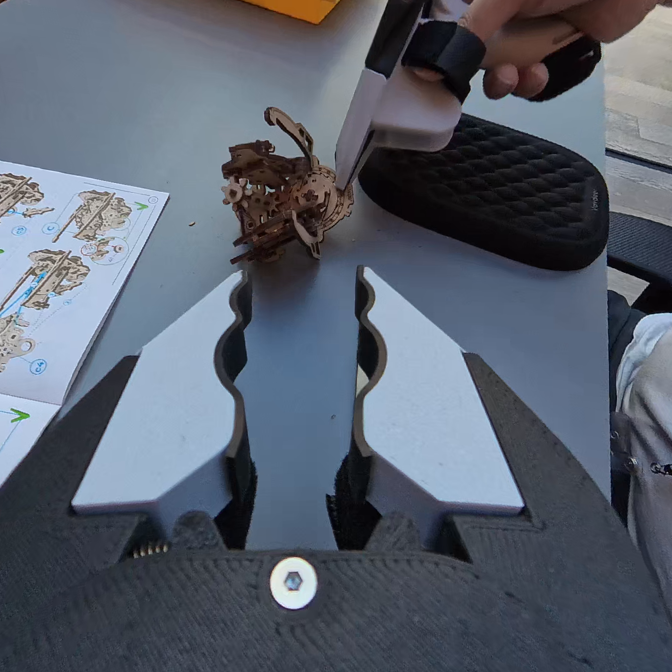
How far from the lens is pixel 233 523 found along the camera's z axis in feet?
0.592

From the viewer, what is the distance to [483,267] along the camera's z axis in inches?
10.85

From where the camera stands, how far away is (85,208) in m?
0.243

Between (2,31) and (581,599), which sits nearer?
(581,599)

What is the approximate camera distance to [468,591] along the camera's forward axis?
0.053 meters

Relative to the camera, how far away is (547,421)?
9.08 inches

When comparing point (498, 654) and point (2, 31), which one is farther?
point (2, 31)

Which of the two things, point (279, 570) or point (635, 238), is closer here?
point (279, 570)

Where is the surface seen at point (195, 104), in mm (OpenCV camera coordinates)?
(-119, -194, 307)

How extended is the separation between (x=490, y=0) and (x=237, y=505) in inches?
10.71

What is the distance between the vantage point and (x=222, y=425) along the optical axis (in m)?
0.076

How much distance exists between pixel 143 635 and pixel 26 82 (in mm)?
414

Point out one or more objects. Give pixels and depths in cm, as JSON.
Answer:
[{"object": "grey table", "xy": [64, 102], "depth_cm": 28.5}]

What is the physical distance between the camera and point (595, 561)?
61mm

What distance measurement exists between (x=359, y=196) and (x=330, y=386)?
5.88 inches

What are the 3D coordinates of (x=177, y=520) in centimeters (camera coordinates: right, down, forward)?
(-2.7, 3.0, 6.5)

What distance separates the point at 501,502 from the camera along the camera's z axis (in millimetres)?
67

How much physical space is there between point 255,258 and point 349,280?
0.200 feet
